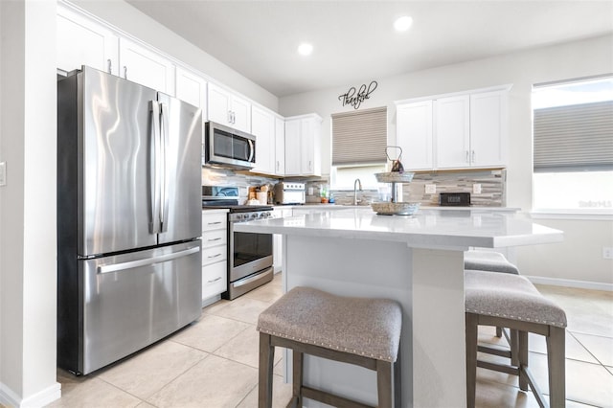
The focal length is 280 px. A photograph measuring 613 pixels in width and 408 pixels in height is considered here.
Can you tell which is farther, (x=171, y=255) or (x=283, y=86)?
(x=283, y=86)

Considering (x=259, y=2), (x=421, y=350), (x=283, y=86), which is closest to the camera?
(x=421, y=350)

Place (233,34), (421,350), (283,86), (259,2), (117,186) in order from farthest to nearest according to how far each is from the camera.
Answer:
(283,86) → (233,34) → (259,2) → (117,186) → (421,350)

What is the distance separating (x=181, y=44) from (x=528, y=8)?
11.6ft

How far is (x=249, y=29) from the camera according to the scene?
115 inches

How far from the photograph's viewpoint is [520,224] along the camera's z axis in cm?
95

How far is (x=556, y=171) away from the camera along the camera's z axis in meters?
3.32

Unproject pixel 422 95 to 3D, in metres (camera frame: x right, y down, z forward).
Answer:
(1.63, -1.53, 3.91)

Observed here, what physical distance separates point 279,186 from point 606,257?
4.02 meters

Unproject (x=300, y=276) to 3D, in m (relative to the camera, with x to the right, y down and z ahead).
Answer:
(-0.03, 0.34, 1.30)

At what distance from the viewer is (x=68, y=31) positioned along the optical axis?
1.87 metres

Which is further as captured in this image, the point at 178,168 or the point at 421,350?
the point at 178,168

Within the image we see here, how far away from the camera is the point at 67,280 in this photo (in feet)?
5.28

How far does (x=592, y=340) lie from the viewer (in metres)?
2.02

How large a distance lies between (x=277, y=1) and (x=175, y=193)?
1.95 m

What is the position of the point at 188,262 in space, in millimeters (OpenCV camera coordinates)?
(-928, 462, 2184)

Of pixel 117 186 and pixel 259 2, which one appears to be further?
pixel 259 2

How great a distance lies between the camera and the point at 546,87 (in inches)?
133

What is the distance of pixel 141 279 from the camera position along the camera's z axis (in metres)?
1.83

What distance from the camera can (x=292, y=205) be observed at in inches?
164

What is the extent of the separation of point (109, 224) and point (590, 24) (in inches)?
188

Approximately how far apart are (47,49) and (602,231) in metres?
5.10

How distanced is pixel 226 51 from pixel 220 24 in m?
0.54
